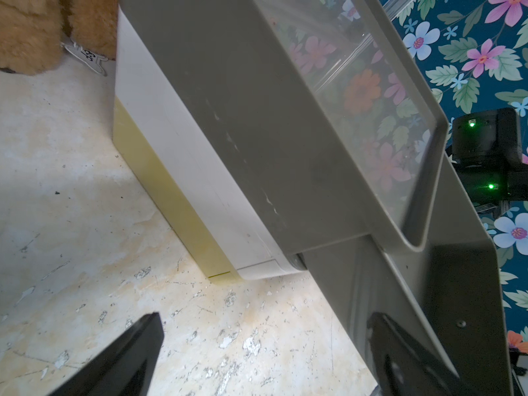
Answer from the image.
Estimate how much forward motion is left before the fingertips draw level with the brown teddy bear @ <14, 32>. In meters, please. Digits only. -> 0.157
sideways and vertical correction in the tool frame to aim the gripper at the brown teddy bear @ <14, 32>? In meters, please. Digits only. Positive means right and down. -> -0.209, -0.122
